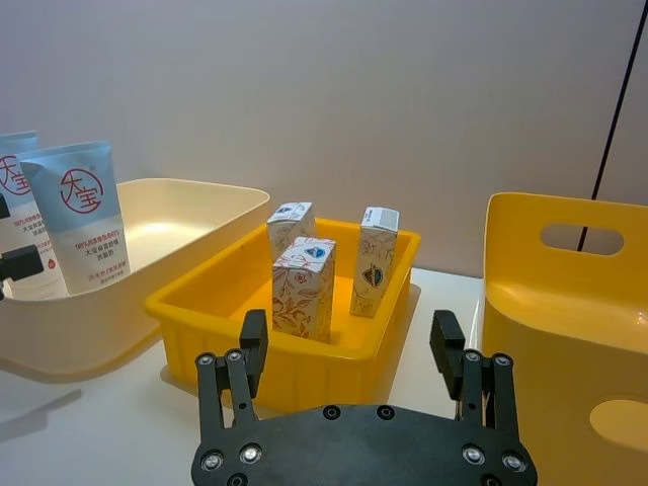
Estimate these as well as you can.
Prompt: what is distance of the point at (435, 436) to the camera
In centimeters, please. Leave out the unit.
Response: 11.0

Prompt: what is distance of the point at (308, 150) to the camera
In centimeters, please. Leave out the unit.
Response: 53.2

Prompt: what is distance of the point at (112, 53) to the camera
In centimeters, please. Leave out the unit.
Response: 58.8

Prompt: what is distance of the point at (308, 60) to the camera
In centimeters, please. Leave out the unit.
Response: 49.0

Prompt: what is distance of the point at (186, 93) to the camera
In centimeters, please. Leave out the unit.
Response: 56.7

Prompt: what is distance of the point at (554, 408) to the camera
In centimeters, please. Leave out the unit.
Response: 20.8

